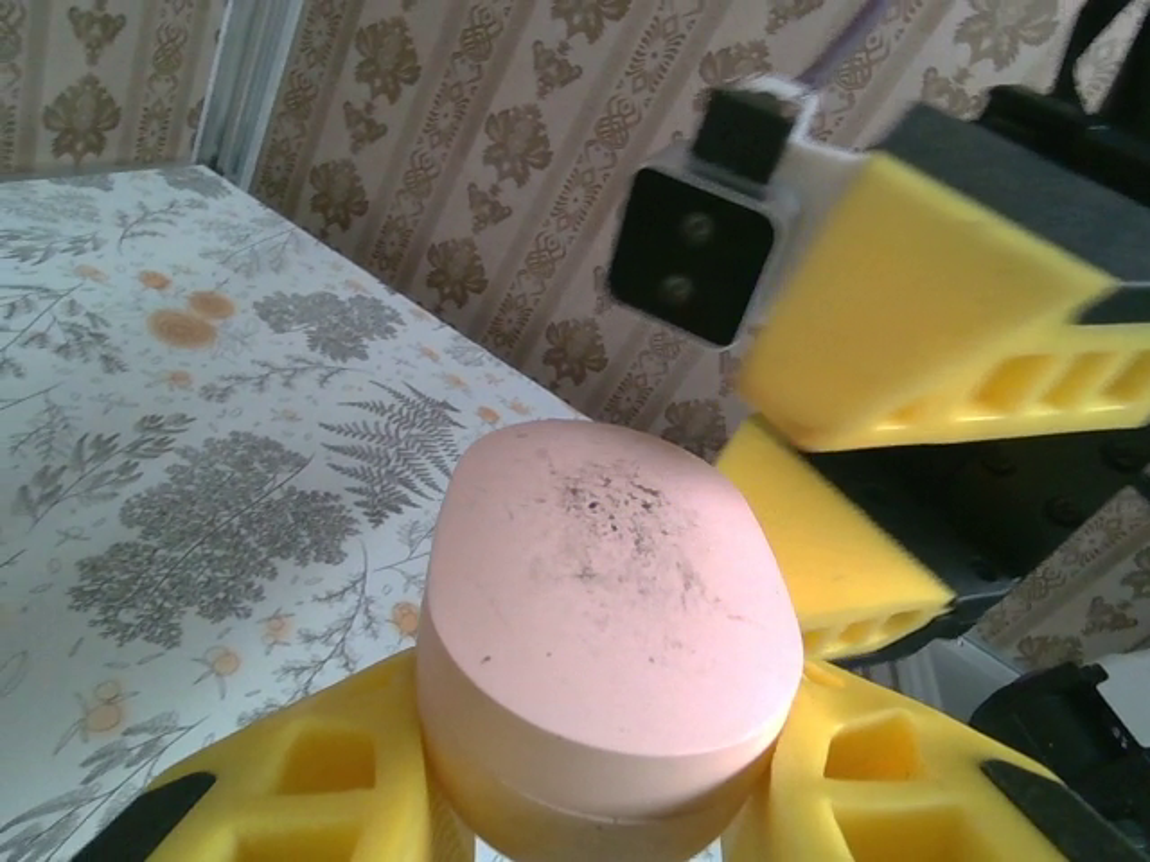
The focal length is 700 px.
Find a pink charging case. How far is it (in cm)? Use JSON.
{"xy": [608, 650], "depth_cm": 6.4}
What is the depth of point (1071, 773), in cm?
34.2
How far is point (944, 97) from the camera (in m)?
0.519
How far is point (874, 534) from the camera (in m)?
0.144
